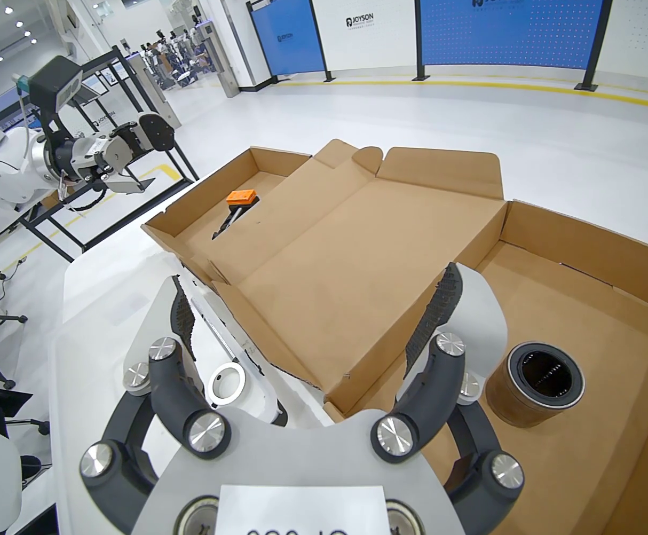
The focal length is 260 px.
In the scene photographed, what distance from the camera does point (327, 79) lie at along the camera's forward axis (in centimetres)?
330.5

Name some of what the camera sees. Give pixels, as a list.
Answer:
- dark brown metal sleeve (536, 383)

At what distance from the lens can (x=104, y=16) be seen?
11.956ft

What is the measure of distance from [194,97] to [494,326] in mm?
5925

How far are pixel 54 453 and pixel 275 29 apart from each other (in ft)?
14.696

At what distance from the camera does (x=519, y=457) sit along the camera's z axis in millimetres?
212

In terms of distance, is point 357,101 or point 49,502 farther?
point 357,101

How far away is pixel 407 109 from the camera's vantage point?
7.251ft

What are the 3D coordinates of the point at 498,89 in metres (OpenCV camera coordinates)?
(1.418, -1.439, 2.011)

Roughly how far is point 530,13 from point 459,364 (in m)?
2.750

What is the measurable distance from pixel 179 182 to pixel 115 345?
5.409ft

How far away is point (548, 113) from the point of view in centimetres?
164.0

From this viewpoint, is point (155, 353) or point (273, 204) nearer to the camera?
point (155, 353)

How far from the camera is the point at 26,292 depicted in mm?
2159

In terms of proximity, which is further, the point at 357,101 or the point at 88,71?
the point at 357,101

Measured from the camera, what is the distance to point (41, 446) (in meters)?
1.128

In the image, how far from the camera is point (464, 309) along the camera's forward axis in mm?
83

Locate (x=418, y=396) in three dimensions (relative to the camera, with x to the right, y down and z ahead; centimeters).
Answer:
(2.3, 3.3, 6.6)
